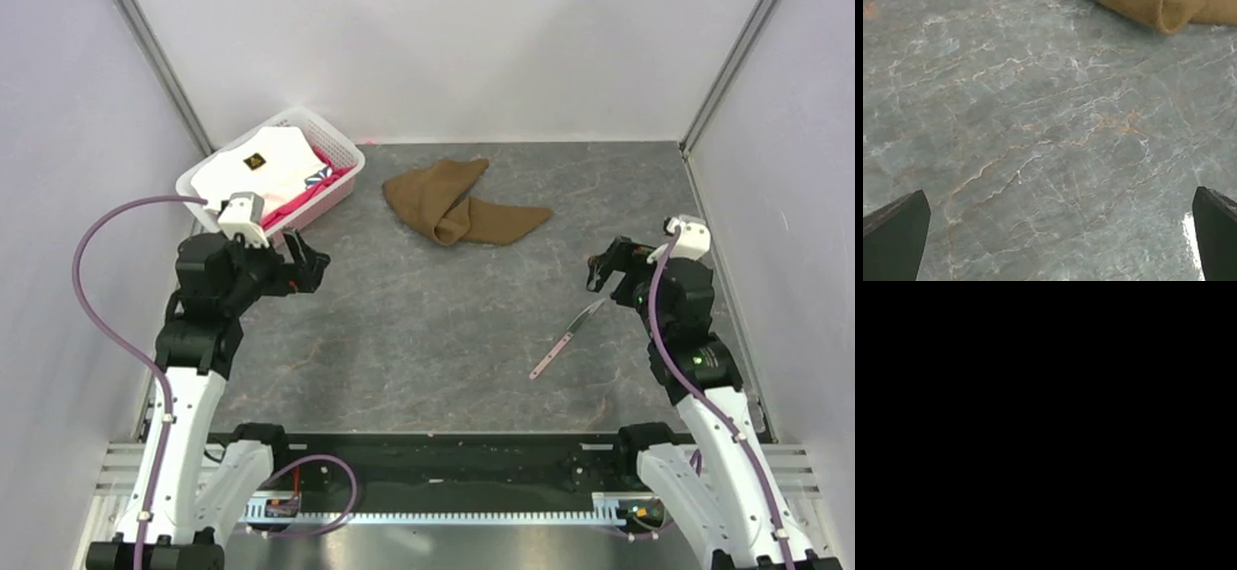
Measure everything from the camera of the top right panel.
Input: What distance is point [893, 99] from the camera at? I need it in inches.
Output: Approx. 15.5 in
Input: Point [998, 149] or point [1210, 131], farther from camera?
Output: Point [1210, 131]
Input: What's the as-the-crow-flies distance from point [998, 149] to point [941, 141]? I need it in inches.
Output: Approx. 1.9 in
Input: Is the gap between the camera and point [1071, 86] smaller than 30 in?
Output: Yep
